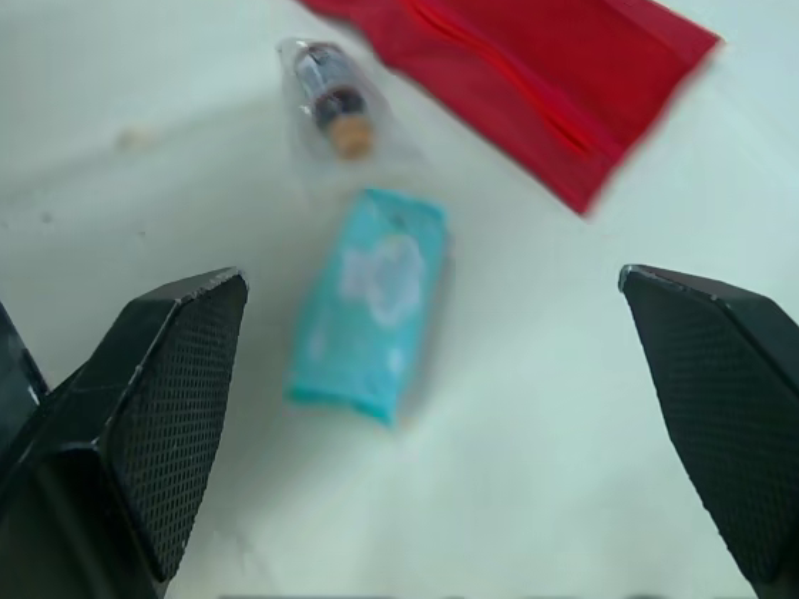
- the small bottle located at (324, 71) width estimate: 1.1 in
- distance from camera to the small bottle located at (324, 71): 11.3 in
